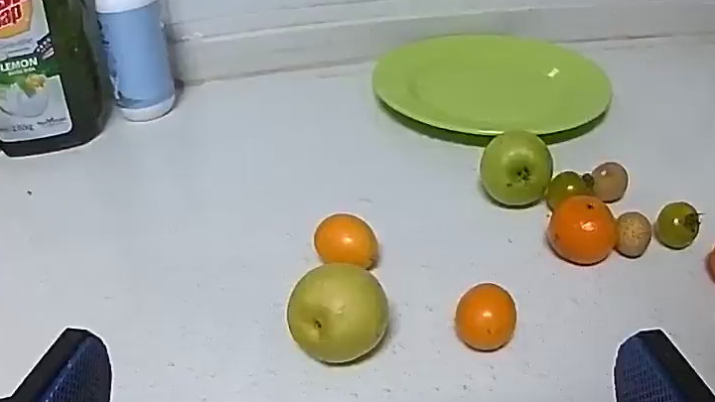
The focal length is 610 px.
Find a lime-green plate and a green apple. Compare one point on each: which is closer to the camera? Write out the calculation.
Lime-green plate: pixel (482, 84), depth ~ 57.5 cm
Green apple: pixel (339, 313), depth ~ 28.0 cm
Comparison: 28.0 < 57.5
Answer: green apple
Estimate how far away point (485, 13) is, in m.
0.65
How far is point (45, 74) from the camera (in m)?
0.47
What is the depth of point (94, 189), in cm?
45.4
